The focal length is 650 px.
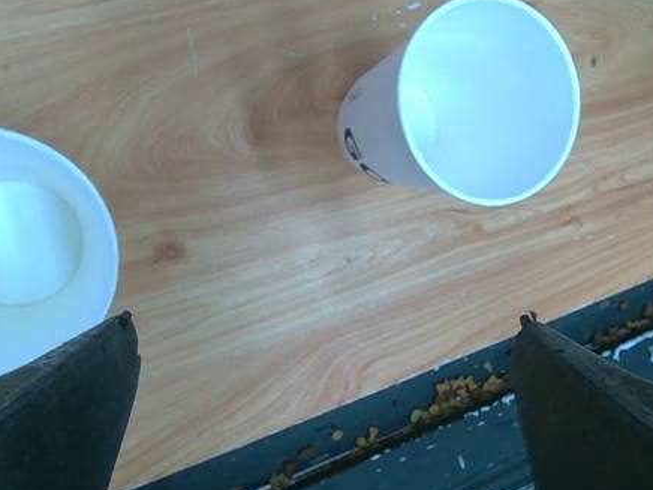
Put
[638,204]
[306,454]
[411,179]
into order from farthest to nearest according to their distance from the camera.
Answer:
[638,204] > [306,454] > [411,179]

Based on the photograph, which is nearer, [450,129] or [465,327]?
[450,129]

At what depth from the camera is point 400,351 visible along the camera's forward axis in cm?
38.8

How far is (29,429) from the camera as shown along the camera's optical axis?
92mm

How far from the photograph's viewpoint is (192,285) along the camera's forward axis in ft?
1.130

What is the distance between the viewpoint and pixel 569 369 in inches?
4.43

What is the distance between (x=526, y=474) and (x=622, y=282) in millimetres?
145

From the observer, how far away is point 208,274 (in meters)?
0.347

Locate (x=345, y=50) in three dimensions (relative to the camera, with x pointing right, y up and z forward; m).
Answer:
(0.011, 0.109, 0.365)

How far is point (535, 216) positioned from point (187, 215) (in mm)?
219

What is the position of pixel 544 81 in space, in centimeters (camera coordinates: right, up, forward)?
(10.0, 7.5, 29.5)

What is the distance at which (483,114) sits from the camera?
1.104 feet

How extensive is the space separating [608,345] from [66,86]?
0.381 m

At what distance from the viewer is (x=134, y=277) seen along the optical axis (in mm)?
334

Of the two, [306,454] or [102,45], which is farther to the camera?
[306,454]

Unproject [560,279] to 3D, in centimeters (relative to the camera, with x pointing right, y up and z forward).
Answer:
(15.4, -2.3, 42.4)

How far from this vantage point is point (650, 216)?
0.446 m

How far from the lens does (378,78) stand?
284 millimetres

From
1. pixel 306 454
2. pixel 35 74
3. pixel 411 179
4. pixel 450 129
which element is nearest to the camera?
pixel 411 179

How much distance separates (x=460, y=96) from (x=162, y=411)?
0.759 feet

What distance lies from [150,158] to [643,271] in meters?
0.336

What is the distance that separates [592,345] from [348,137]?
0.808 feet
